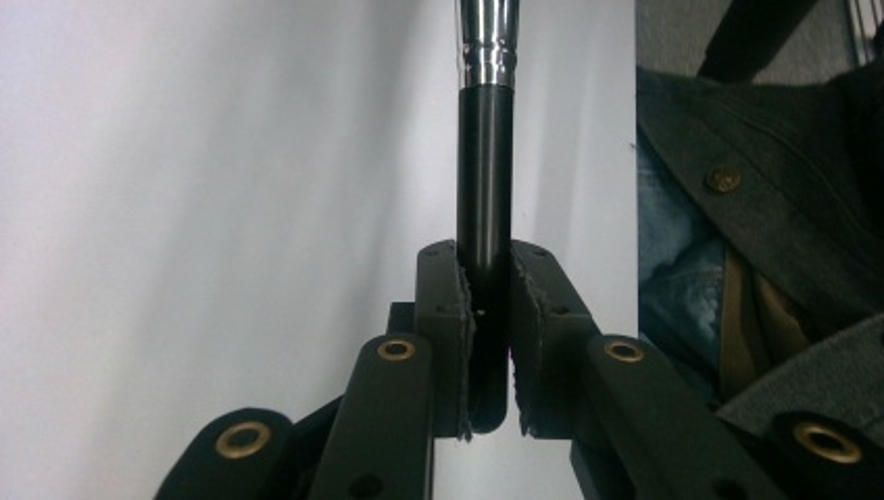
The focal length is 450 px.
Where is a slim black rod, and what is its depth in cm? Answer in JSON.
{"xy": [486, 98], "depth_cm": 8.6}
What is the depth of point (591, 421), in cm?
6.9
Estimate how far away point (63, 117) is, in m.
0.182
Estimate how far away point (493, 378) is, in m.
0.092
